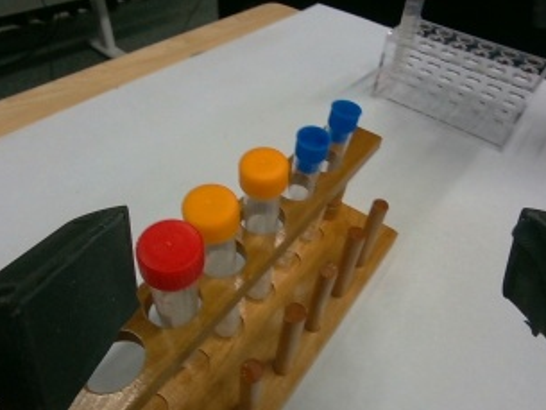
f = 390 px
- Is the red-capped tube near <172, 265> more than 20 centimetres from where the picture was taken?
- no
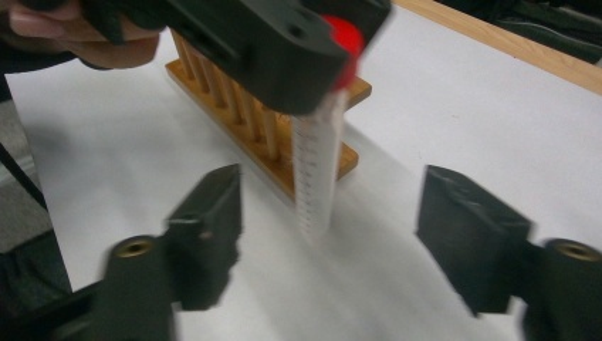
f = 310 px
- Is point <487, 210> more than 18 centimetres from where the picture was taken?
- no
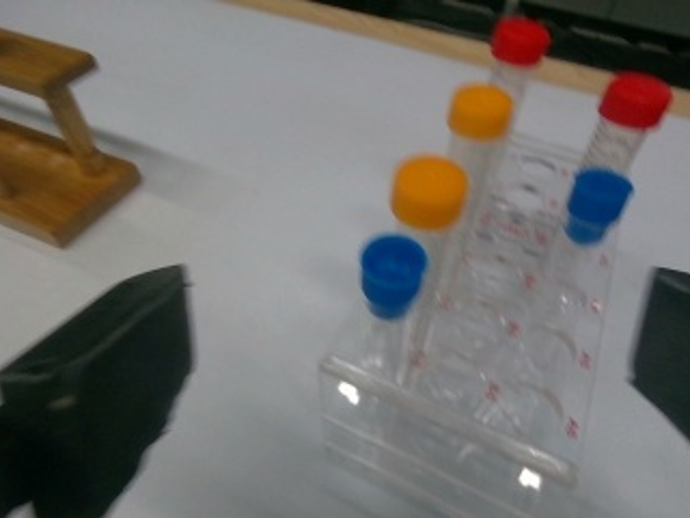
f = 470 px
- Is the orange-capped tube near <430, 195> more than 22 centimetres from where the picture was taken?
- no
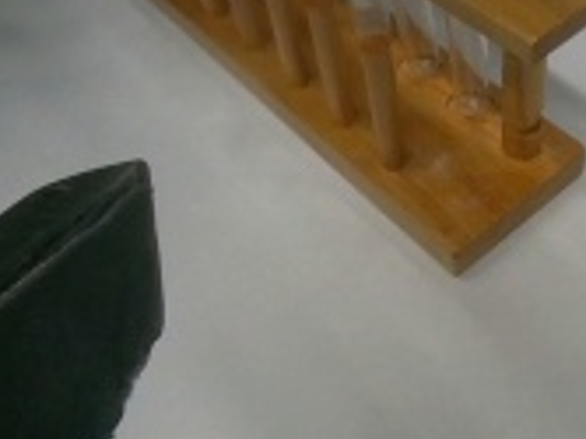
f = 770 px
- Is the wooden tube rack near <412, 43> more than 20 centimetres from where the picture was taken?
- yes
